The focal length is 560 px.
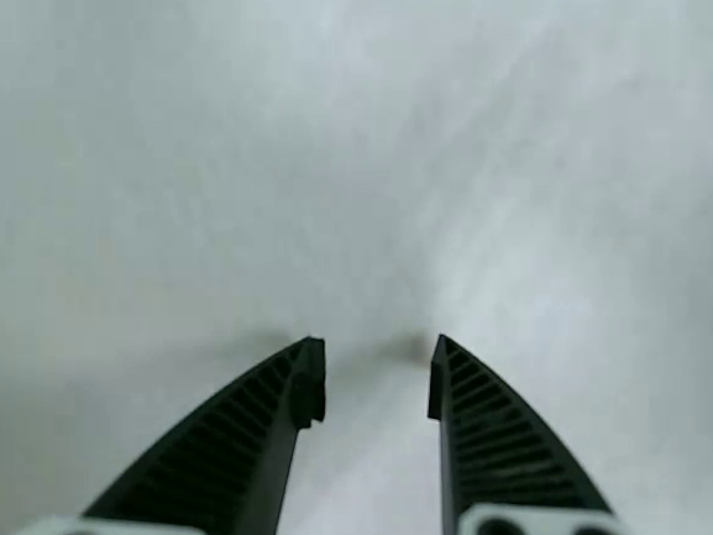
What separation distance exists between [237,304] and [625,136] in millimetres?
97

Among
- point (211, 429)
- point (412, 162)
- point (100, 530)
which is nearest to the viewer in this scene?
point (100, 530)

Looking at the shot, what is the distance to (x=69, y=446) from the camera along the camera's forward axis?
137 millimetres

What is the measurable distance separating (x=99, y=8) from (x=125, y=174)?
1.50 inches

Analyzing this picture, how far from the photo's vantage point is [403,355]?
0.13 metres

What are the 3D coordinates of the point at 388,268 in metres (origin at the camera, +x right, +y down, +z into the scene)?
(0.008, 0.000, 0.131)

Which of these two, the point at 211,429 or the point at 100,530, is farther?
the point at 211,429

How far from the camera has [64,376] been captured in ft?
0.45

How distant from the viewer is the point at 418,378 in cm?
13.2

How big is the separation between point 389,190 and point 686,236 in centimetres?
6.8

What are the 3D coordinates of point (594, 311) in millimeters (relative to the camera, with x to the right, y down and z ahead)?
(55, 10, 130)

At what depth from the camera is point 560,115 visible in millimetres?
127

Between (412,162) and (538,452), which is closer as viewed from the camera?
(538,452)

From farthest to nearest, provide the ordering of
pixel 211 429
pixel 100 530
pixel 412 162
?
pixel 412 162 > pixel 211 429 > pixel 100 530

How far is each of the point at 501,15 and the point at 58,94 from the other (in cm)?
10.3

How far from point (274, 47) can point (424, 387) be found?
0.283 ft

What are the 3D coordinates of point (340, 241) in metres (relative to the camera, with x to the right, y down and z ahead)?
(-0.004, -0.006, 0.131)

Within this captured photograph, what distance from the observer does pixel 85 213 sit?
0.13 meters

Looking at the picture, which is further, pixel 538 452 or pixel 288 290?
pixel 288 290

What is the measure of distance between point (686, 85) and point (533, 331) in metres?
0.06

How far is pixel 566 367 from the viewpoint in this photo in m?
0.13

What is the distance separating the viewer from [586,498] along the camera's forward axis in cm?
8.1

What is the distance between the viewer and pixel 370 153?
5.09 inches
